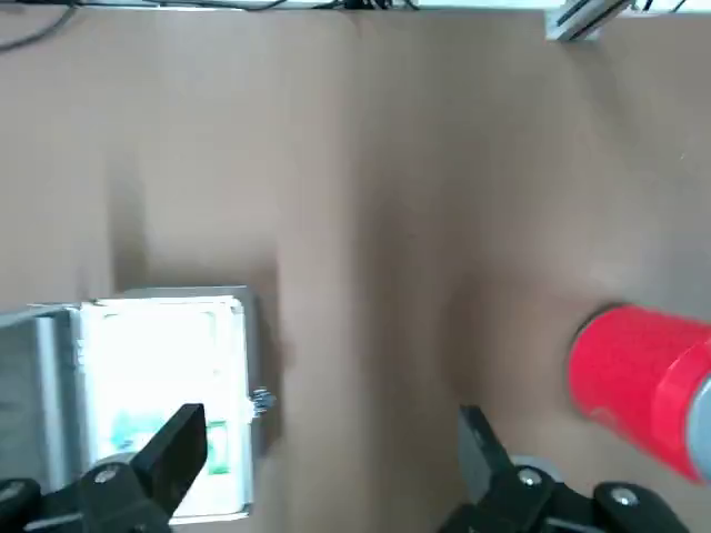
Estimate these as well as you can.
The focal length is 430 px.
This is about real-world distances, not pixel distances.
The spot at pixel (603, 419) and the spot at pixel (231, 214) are 55.7 cm apart.
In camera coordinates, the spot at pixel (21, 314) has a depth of 40.4 cm.
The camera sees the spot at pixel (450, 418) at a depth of 62.0 cm.
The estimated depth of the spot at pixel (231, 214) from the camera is 56.7 cm.
